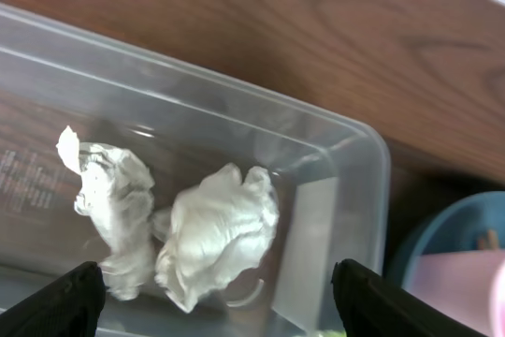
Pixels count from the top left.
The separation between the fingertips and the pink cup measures 17.2 centimeters.
